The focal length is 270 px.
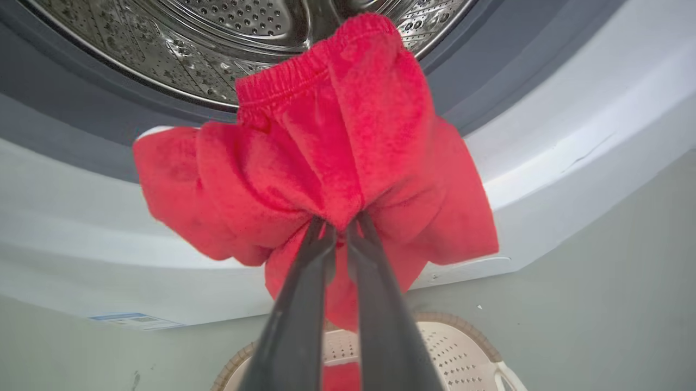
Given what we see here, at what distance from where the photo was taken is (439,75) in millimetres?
187

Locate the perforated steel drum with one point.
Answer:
(217,32)

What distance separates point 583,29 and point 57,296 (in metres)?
0.481

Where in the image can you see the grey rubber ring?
(66,108)

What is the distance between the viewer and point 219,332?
42.0 cm

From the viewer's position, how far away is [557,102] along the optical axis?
16.3 cm

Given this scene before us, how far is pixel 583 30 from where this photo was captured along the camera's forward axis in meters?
0.123

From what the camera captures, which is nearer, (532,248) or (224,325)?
(532,248)

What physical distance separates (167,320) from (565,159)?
0.502 metres

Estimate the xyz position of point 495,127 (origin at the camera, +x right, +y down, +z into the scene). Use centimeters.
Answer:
(9.9, -4.1, 17.6)

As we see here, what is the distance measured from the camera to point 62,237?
0.613 ft

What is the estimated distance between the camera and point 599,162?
0.602 ft

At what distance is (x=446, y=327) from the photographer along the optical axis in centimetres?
29.3

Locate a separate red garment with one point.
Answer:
[337,152]

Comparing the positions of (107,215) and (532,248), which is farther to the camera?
(532,248)

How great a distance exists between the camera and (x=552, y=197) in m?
0.216

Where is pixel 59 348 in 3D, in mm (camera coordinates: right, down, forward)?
(-465, 261, 405)

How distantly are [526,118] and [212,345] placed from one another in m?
0.492

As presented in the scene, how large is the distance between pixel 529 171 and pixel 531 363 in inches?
13.92

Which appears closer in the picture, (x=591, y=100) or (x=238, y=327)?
(x=591, y=100)
